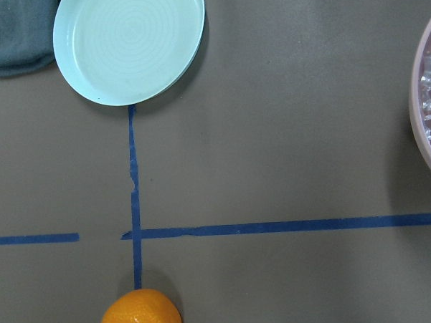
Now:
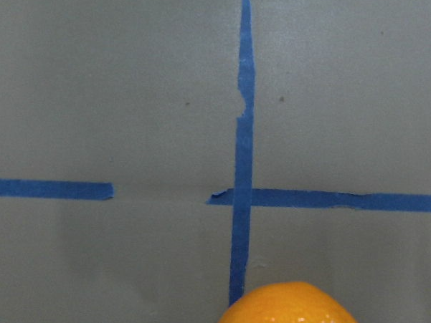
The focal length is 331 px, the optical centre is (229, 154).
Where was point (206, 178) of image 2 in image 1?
[118, 226]
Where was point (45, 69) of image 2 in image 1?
[44, 179]
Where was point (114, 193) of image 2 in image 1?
[78, 237]
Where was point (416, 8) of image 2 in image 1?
[220, 115]
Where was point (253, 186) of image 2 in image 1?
[141, 228]
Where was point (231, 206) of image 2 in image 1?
[132, 240]
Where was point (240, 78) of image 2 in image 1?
[131, 171]
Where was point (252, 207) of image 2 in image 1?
[141, 239]
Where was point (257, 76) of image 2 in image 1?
[139, 168]
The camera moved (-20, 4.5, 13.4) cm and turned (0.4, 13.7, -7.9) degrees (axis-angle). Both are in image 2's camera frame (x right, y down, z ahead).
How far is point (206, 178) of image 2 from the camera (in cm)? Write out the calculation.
Match in image 1: (118, 226)
Lens distortion: small
With the camera's turn undone = (118, 226) rotated by (-0.4, -13.7, 7.9) degrees = (9, 214)
Shift in x = 9 - 206 = -197 px
Pixels from centre = 9 - 229 = -220 px
Depth = (focal length × move right - pixels from centre × move ahead) / shift = (331 × (-20) - (-220) × 13.4) / (-197) = (-6620 - (-2948)) / (-197) = -3672 / (-197) = 18.6 cm
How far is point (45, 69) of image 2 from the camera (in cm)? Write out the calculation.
Match in image 1: (44, 179)
Lens distortion: small
With the camera's turn undone = (44, 179) rotated by (-0.4, -13.7, 7.9) degrees = (-81, 150)
Shift in x = -81 - 45 = -126 px
Pixels from centre = -81 - 229 = -310 px
Depth = (focal length × move right - pixels from centre × move ahead) / shift = (331 × (-20) - (-310) × 13.4) / (-126) = (-6620 - (-4154)) / (-126) = -2466 / (-126) = 19.6 cm
